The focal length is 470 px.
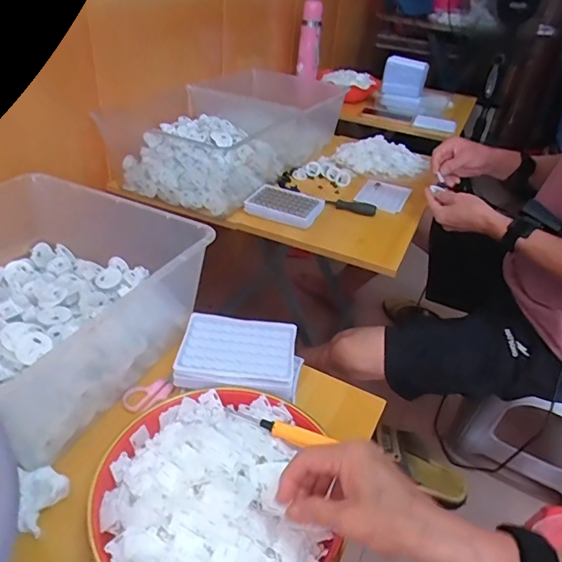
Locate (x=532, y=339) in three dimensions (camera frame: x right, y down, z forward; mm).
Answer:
(424, 99, 798)

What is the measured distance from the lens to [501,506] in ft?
3.131

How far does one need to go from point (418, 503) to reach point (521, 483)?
0.828 metres

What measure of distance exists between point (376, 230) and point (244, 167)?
27.8cm

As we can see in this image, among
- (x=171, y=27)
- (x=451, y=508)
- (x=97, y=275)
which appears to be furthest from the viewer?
(x=171, y=27)

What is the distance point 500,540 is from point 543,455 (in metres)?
0.759

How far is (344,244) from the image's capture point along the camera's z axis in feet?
2.667

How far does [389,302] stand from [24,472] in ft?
3.687

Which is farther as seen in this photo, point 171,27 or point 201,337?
point 171,27

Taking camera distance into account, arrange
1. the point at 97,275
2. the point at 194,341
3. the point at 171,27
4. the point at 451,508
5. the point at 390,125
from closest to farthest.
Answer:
the point at 194,341, the point at 97,275, the point at 451,508, the point at 171,27, the point at 390,125

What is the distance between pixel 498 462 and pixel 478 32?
1.094 metres

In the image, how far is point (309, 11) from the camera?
4.259ft

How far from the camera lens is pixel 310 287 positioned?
1475 millimetres

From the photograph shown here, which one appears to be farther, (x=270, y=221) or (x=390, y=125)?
(x=390, y=125)

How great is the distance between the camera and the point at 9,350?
0.461 m

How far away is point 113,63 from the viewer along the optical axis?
3.447 ft

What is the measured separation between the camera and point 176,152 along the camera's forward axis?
36.06 inches

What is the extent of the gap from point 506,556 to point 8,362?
0.441m

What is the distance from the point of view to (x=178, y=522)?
0.371m

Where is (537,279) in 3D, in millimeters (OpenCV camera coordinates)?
(452, -2, 834)

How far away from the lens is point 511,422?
93.7cm

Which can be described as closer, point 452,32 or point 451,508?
point 451,508

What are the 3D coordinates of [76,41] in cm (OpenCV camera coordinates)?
(-34.2, -40.1, 79.0)
